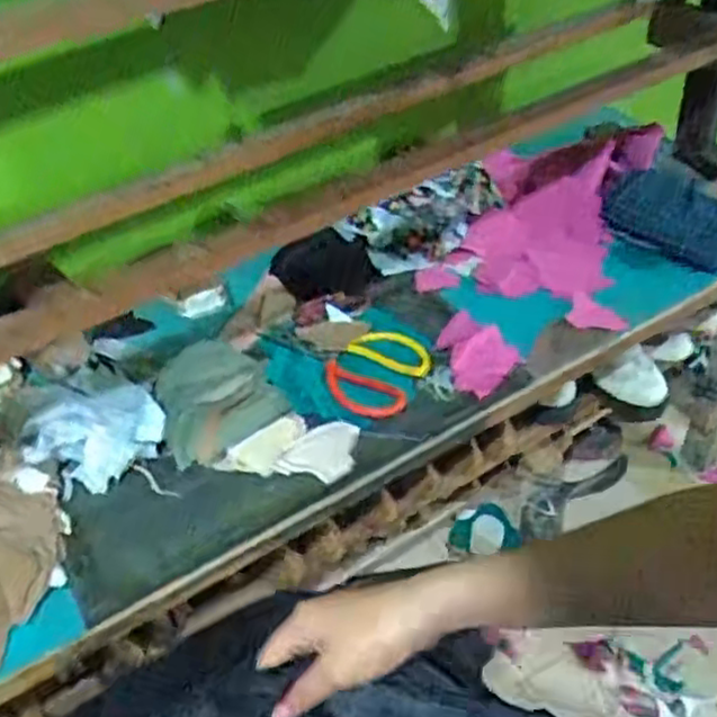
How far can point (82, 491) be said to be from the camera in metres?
0.832

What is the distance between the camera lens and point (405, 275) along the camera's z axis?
3.387 ft

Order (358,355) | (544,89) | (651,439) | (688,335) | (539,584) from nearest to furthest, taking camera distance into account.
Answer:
(539,584) → (358,355) → (544,89) → (688,335) → (651,439)

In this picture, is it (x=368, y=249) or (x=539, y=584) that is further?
(x=368, y=249)

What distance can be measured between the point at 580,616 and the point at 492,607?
0.161 feet

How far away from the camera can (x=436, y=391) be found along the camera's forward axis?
2.889 ft

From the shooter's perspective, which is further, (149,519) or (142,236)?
(142,236)

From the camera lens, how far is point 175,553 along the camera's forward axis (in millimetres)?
799

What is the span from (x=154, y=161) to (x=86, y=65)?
0.170 meters

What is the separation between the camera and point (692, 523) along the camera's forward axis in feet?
1.372

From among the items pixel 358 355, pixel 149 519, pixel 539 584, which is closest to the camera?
pixel 539 584

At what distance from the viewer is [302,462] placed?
0.828 m

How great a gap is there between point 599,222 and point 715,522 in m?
0.708

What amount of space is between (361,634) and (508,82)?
736mm

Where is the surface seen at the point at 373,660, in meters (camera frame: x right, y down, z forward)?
(0.008, 0.172, 0.442)

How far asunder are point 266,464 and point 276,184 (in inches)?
15.40

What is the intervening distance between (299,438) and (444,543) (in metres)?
0.623

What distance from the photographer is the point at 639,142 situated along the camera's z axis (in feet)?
3.536

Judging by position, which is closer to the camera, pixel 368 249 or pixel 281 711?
pixel 281 711

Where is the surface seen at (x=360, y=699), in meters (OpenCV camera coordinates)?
(0.001, 0.203, 0.464)

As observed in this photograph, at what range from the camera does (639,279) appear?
1.004 metres

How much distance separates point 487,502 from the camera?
144.6 cm

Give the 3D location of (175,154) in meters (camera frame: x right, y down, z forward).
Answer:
(-0.240, -0.267, 1.034)
